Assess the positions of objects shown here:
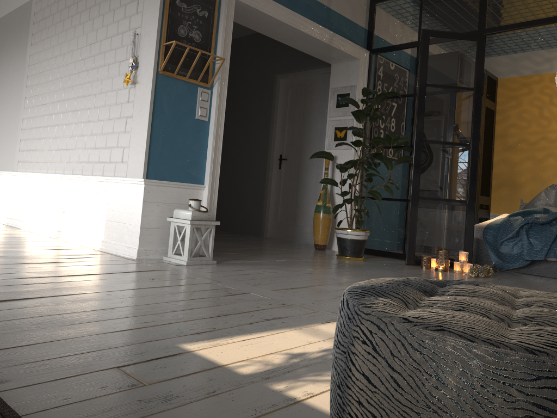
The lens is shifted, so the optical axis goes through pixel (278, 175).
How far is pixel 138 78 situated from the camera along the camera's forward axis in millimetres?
3745

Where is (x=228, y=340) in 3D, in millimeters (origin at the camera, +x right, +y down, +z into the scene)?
(-181, 592, 1734)

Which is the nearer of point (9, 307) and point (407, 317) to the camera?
point (407, 317)

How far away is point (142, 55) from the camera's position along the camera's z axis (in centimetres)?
373

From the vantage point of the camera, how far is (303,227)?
20.9ft

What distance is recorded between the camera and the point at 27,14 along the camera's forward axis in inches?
224

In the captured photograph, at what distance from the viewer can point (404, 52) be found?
5362 millimetres

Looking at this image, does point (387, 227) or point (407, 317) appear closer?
point (407, 317)

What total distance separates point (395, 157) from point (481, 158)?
7.08 ft

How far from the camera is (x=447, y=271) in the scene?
4.38 m

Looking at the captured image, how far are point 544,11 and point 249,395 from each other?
454 cm

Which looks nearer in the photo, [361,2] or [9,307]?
[9,307]

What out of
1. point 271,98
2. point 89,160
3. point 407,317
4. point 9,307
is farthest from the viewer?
point 271,98

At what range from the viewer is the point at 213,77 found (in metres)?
3.95

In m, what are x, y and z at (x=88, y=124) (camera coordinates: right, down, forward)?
(-1.67, -0.45, 4.25)

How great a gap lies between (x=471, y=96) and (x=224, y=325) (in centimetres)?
376

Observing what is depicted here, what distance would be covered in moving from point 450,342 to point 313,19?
15.2 ft

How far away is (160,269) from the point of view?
10.4 ft

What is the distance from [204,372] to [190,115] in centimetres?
273

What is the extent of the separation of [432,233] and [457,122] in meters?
1.11

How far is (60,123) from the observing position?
4.67 meters

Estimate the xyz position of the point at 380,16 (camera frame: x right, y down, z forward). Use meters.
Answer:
(1.19, -1.87, 5.63)

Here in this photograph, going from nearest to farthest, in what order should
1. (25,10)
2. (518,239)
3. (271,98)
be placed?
(518,239) < (25,10) < (271,98)
